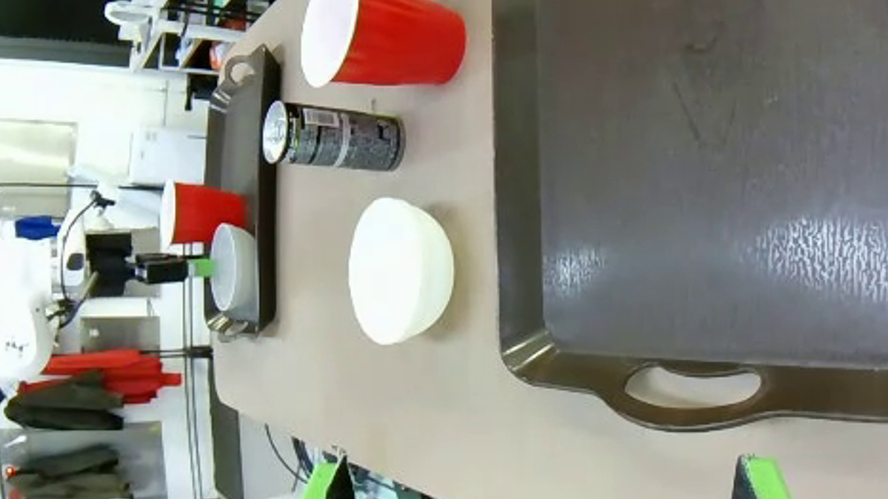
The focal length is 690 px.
Question: Could you tell me whether the can at [303, 136] would fit into a gap 20 millimeters wide? (Y/N)
Answer: N.

Question: Is the can at [303, 136] nearer the camera than the red cup at [370, 31], or is it the reverse?
Answer: red cup

